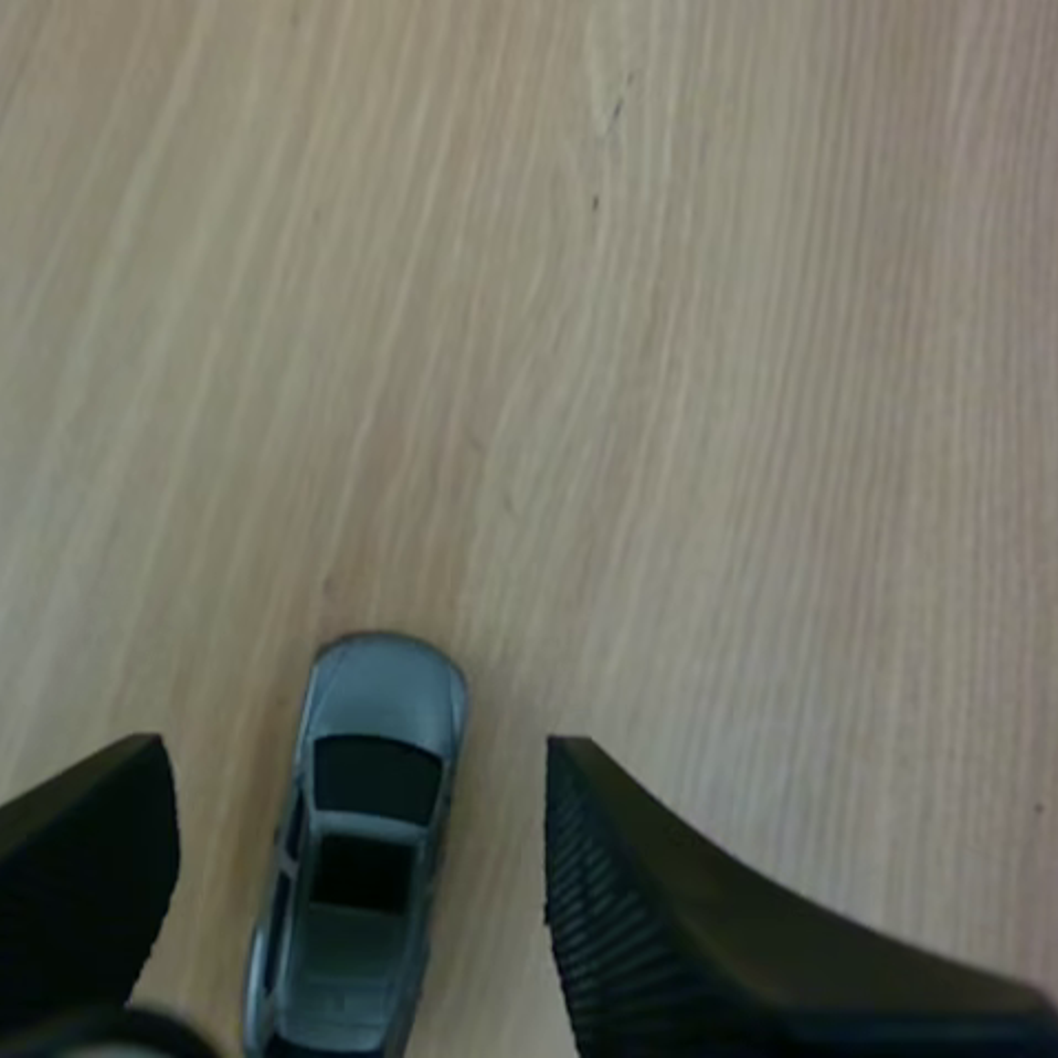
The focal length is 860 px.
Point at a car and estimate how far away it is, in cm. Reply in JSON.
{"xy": [361, 871], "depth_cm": 12.5}
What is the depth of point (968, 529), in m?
0.17
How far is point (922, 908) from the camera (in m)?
0.16
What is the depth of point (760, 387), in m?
0.17
